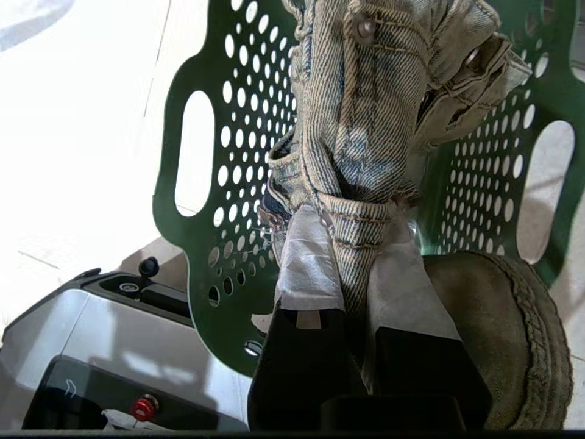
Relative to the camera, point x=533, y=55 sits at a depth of 29.0 centimeters.
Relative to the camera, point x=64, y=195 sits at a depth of 74.0 centimeters.
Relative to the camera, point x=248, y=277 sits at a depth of 45.6 centimeters.
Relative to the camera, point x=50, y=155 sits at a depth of 73.4 centimeters.
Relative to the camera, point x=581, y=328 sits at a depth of 54.9 centimeters.
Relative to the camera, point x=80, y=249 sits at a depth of 75.1 centimeters.
